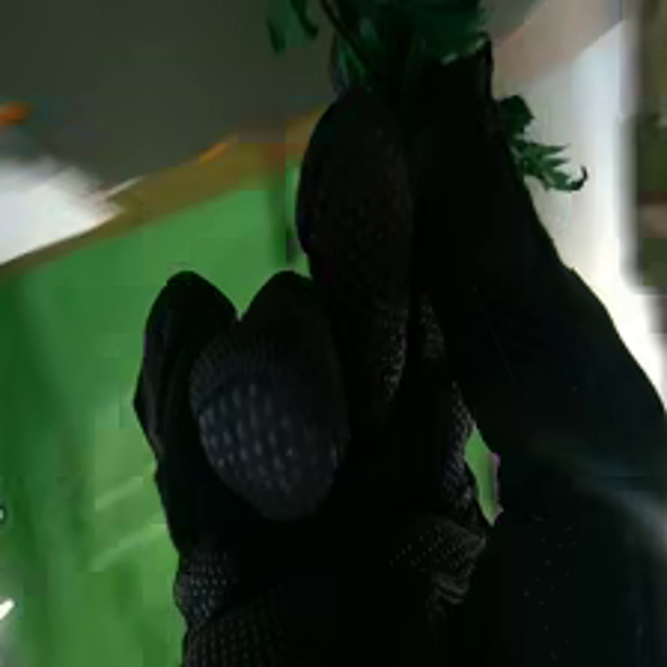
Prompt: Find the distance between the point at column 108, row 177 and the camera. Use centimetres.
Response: 29.1 cm

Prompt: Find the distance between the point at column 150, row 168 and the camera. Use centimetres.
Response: 30.2 cm

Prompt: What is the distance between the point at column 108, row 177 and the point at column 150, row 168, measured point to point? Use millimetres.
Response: 33 mm

